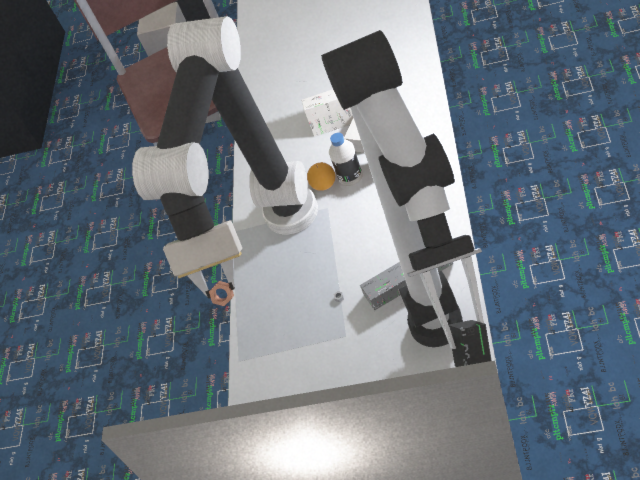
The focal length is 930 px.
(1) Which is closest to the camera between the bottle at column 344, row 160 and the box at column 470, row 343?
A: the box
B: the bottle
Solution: A
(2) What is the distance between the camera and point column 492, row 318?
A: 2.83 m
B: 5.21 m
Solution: A
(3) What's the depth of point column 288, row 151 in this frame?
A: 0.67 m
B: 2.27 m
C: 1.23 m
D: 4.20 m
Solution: B
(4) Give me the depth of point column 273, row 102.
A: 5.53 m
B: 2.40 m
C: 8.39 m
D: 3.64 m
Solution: B
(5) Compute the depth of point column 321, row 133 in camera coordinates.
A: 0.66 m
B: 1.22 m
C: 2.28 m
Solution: C
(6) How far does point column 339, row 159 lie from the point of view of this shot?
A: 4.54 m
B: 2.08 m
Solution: B
